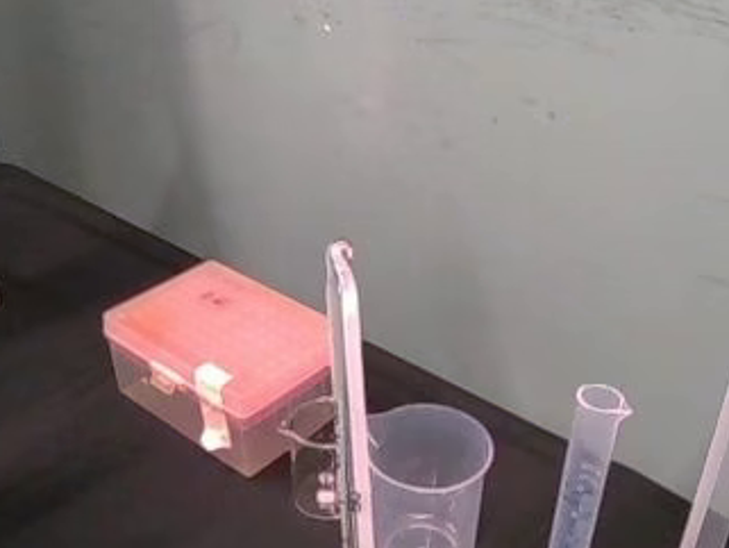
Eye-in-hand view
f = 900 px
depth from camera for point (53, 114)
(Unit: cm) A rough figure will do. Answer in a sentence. Along the camera's viewing axis, point (53, 114) is 128 cm out.
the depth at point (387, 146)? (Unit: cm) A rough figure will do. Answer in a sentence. The distance between the lens and point (387, 146) is 86 cm.
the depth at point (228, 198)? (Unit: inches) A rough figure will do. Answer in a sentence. The z-distance from the camera to point (228, 198) is 42 in.
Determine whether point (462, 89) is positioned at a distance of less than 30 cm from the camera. no
